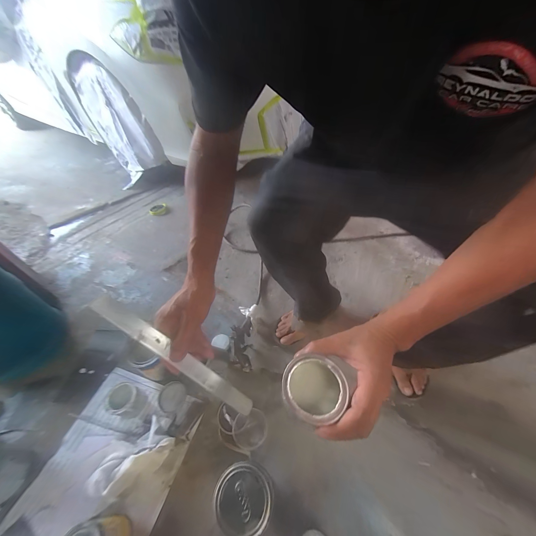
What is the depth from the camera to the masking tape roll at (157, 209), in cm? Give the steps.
Edge pixels: (149, 210), (168, 209)
Actual size across the view ≈ 10.8 cm
Apparent size = √((168 - 149)² + (210 - 209)²) = 19 px
Focal length ≈ 230 px
Depth = focal length · actual size / apparent size = 230 · 10.8 / 19 = 130.7 cm
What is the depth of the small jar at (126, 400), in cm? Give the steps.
Edge pixels: (106, 400), (147, 400)
Actual size across the view ≈ 11.1 cm
Apparent size = 147 - 106 = 41 px
Depth = focal length · actual size / apparent size = 230 · 11.1 / 41 = 62.3 cm
